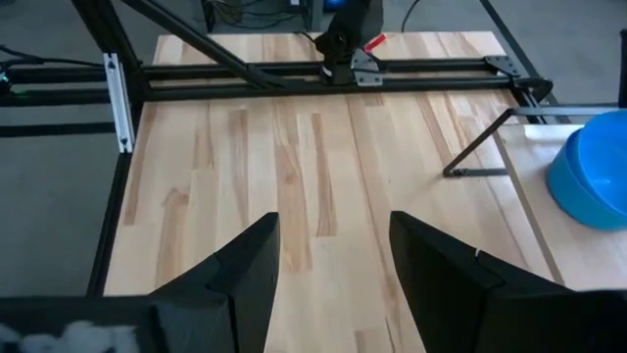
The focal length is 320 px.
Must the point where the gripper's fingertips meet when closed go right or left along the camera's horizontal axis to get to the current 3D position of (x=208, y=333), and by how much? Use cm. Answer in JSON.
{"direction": "left", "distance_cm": 2.6}

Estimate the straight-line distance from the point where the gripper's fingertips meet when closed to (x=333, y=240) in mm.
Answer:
365

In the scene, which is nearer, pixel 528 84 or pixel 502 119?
pixel 502 119

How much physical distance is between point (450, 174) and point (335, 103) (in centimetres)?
24.1

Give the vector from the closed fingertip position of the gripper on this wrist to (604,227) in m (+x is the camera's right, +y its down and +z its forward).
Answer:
(0.287, 0.034, 0.210)

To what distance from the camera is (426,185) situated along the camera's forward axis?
1.719ft

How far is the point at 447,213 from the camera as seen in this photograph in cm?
50.0

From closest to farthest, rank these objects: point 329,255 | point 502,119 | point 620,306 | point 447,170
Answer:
point 620,306 < point 502,119 < point 329,255 < point 447,170

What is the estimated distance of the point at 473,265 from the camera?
6.9 centimetres

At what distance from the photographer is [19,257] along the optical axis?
119.5cm

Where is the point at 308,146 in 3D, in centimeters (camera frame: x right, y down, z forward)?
(-0.6, -5.0, 54.9)

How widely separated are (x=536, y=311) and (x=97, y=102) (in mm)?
671

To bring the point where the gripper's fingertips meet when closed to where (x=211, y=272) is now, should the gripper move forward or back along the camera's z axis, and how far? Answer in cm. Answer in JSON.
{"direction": "back", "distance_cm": 4.4}

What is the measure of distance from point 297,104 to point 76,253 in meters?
0.42

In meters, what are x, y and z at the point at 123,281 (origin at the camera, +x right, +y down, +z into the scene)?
(-0.248, 0.140, 0.417)

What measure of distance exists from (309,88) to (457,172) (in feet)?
0.99

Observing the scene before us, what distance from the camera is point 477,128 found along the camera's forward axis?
593 mm

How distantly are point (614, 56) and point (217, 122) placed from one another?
279.1 cm

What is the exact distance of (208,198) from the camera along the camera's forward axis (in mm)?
487

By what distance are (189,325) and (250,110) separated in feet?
1.86

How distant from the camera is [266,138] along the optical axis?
21.74 inches

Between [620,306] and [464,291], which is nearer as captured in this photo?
[620,306]

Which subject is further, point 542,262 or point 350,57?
point 350,57

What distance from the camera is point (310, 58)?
0.66 meters

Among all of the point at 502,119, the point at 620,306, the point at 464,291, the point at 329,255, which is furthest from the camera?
the point at 329,255

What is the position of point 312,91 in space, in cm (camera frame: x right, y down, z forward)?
(0.1, -15.9, 60.5)

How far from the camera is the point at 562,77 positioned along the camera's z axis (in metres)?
1.98
